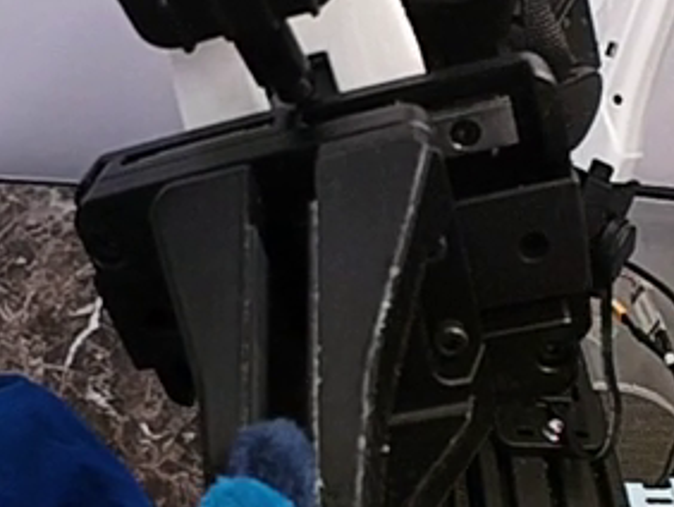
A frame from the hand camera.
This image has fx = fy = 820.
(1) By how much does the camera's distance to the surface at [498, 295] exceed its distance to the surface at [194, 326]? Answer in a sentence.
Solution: The surface at [498, 295] is 40 mm farther back.
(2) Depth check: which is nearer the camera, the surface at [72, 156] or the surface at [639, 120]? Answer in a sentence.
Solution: The surface at [639, 120] is closer to the camera.
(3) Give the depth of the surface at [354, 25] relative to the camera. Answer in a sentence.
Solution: It's 160 mm away.
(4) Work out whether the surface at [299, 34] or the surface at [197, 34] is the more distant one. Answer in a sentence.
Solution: The surface at [299, 34] lies farther out.
